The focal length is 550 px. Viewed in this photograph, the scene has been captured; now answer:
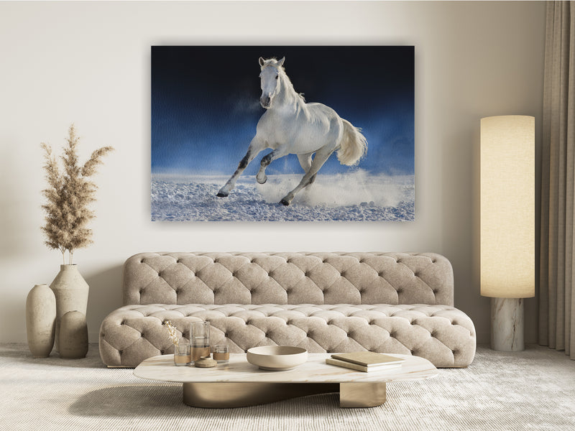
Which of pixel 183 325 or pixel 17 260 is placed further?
pixel 17 260

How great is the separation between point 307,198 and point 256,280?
801 mm

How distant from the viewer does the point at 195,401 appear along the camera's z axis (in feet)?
8.56

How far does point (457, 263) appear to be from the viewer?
14.0ft

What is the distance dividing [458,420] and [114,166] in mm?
3086

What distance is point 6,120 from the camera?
427 cm

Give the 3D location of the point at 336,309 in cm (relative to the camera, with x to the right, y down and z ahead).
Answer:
(33, 62, 364)

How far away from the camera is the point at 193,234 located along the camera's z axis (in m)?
4.30

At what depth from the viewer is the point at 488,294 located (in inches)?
154

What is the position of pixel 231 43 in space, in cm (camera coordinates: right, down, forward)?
(-44, -135, 432)

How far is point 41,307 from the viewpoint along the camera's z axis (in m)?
3.76

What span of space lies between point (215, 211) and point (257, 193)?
0.35 meters

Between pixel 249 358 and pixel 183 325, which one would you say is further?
pixel 183 325

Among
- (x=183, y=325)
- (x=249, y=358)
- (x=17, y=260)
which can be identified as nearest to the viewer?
(x=249, y=358)

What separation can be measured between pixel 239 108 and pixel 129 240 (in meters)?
1.34

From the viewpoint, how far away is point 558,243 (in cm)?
394

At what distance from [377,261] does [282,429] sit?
1.86 metres

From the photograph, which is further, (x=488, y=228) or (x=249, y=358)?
(x=488, y=228)

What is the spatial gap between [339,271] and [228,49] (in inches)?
75.8

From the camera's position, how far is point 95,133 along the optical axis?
428 cm

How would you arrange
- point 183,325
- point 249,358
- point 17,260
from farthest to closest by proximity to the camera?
point 17,260 > point 183,325 > point 249,358

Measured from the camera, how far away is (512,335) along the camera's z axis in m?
3.89

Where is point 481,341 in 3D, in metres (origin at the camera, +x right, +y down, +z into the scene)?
(1.50, 0.97, 4.23)
